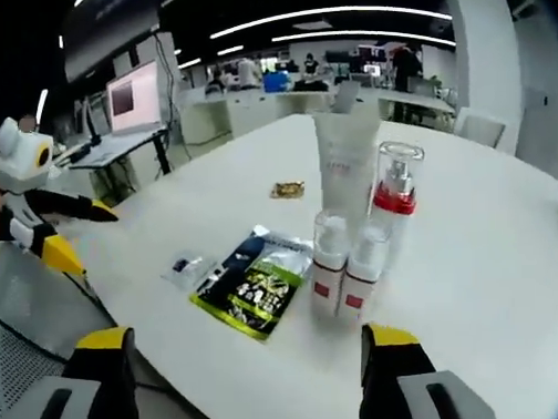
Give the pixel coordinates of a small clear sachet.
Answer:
[188,266]

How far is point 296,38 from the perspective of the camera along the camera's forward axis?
14.521 feet

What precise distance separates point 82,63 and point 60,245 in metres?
0.882

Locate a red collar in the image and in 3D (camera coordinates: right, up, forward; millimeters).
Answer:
[394,197], at (96, 11, 177)

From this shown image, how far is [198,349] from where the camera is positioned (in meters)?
0.204

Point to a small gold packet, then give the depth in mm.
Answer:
(287, 188), 480 mm

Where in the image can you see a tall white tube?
(345,163)

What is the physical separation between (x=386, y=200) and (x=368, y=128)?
0.195 ft

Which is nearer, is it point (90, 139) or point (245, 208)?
point (245, 208)

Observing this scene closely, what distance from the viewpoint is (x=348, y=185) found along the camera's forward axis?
20.3 centimetres

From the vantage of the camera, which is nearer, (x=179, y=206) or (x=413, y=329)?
(x=413, y=329)

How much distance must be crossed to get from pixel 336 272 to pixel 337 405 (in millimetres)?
122

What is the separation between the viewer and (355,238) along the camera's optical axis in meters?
0.167

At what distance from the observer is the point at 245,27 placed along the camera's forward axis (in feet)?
13.097

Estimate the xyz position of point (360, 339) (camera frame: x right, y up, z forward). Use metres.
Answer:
(0.087, -0.128, 0.201)

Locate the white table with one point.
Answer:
[474, 292]

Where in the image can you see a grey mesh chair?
[20,313]

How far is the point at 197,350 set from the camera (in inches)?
7.97

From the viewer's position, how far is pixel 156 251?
1.155ft

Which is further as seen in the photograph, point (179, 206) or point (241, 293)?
point (179, 206)

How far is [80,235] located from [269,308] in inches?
20.06

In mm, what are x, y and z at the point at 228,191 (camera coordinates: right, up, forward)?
(-109, 41, 504)

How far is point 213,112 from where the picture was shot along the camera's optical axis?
3.538 meters
